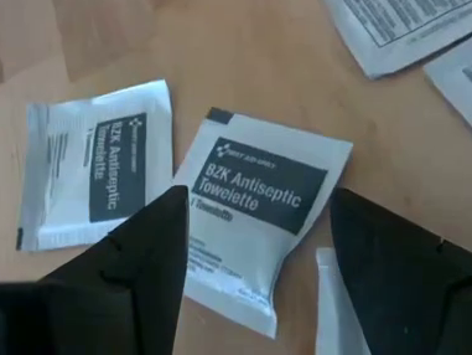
which direction should the robot hand go, and how much, to face the antiseptic towelette packet @ 254,207 straight on
[cm] Reply in plain English.
Jog 0.2 centimeters left and 0.4 centimeters down.
